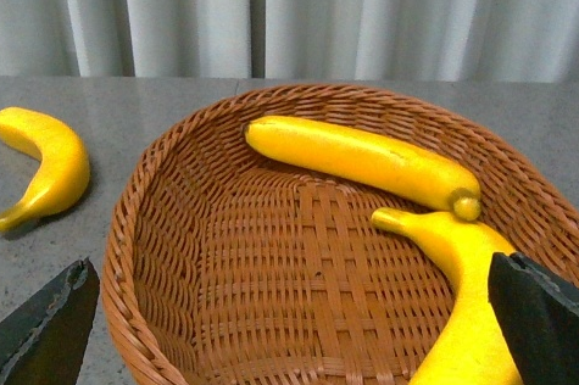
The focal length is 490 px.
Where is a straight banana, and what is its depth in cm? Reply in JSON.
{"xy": [361, 160], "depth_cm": 36.7}
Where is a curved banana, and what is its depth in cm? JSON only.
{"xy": [458, 350], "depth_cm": 21.6}
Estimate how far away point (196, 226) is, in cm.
34.3
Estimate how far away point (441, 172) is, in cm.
32.7
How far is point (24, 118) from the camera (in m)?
0.460
